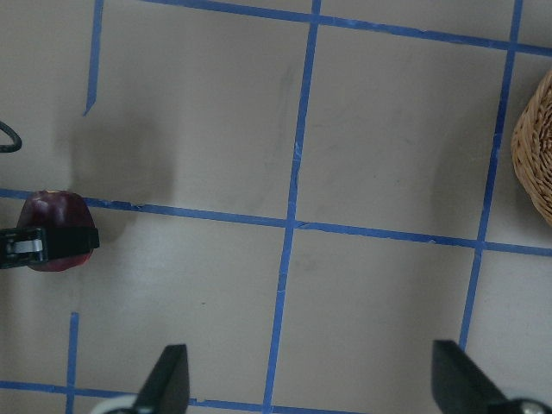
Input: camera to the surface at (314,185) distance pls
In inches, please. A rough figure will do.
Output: roughly 19 in
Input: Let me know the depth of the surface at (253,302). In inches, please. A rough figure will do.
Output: roughly 19 in
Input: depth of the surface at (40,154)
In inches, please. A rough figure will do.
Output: roughly 18 in
